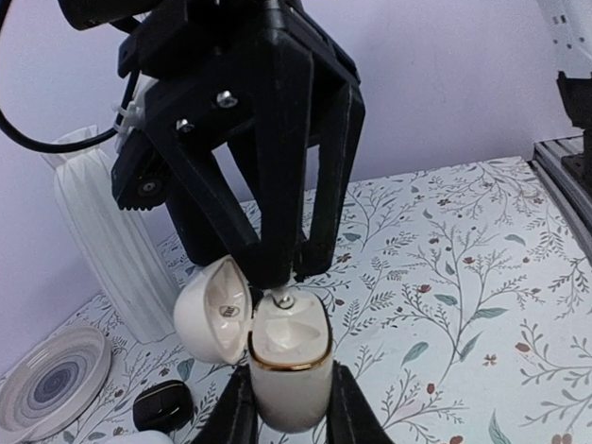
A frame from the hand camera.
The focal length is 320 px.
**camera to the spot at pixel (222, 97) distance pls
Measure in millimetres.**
Roughly 95 mm

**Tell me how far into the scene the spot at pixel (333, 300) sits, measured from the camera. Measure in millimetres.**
Roughly 301 mm

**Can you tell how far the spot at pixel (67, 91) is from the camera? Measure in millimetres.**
Roughly 483 mm

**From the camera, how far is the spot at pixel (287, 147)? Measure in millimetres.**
Roughly 91 mm

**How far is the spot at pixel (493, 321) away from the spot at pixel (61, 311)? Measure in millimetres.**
Roughly 615 mm

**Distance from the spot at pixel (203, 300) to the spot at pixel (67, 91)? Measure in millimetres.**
Roughly 645 mm

